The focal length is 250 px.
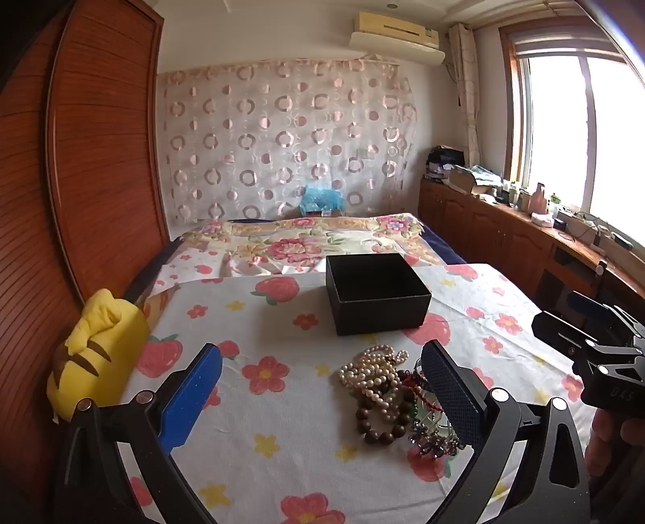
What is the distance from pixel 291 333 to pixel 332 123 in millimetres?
2047

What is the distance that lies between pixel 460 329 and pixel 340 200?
1.890 meters

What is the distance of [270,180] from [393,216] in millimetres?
1110

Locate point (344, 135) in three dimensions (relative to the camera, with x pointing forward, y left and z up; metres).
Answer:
(1.904, -0.192, 1.204)

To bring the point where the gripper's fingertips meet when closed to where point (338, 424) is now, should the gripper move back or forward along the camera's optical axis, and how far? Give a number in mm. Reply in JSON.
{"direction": "forward", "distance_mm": 81}

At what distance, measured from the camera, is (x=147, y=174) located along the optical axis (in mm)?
938

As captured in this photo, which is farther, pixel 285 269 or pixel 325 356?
pixel 285 269

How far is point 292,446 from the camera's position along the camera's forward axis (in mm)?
189

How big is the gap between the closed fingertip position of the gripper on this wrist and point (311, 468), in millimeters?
143

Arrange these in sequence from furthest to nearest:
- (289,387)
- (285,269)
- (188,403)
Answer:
1. (285,269)
2. (289,387)
3. (188,403)

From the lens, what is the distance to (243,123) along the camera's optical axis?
171.8 centimetres

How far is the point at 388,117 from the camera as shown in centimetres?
183.1

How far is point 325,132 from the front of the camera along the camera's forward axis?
188.0cm

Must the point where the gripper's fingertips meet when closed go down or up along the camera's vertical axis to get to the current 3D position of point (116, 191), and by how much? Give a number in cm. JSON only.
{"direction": "up", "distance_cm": 37.0}

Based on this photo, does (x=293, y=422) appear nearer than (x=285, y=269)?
Yes

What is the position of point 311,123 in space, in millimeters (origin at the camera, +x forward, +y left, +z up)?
(1818, 88, 1277)

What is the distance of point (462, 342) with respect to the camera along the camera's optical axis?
0.299m

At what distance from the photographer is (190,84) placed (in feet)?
4.696

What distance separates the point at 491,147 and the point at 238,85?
87.24 inches

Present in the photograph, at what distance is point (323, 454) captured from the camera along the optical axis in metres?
0.183

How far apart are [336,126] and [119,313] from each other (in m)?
2.062

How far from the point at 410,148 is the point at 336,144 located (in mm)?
703

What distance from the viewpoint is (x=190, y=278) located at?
852mm

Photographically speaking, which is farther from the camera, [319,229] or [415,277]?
[319,229]

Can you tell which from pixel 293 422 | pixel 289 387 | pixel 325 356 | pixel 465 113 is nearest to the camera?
pixel 293 422

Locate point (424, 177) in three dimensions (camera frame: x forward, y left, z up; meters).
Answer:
(2.156, -1.000, 0.948)

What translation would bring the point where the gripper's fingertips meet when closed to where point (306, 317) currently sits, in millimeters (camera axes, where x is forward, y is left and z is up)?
(226, 22, -27)
